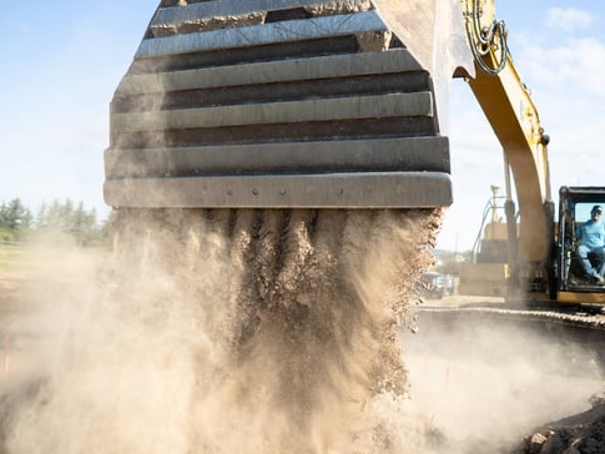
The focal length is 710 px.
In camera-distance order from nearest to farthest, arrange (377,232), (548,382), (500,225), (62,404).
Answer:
(377,232), (62,404), (548,382), (500,225)

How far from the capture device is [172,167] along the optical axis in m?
3.99

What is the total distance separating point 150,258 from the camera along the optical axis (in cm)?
398

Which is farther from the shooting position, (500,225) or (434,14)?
(500,225)

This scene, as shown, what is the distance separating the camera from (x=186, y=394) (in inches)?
152

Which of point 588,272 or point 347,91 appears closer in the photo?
point 347,91

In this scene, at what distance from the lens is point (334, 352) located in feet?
11.8

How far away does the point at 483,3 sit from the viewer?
584 centimetres

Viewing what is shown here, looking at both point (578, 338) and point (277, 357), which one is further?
point (578, 338)

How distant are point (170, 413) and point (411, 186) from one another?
1.77 m

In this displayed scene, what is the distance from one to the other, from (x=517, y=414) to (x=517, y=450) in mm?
1940

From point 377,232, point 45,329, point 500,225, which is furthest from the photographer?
point 500,225

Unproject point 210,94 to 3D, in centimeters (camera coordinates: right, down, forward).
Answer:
(-51, -74, 395)

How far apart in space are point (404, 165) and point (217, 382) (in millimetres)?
1555

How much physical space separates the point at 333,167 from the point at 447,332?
22.9 feet

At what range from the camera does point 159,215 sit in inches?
160

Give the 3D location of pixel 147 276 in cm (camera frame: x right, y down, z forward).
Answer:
(-84, 26, 394)

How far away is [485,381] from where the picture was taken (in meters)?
8.16

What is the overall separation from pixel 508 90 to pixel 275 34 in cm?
379

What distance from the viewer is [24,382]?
5.34 meters

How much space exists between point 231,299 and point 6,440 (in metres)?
1.65

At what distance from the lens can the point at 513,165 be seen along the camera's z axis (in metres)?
8.08

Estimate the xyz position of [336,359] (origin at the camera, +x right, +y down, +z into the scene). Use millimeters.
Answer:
(174, 669, 3602)
